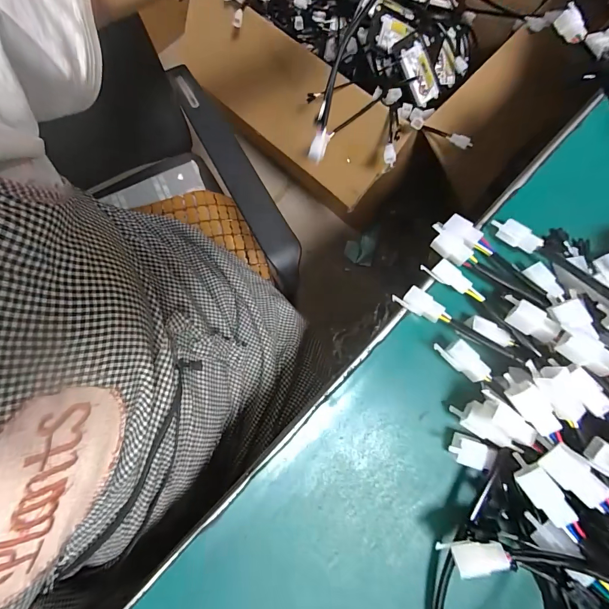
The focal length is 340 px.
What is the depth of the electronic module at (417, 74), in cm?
70.7
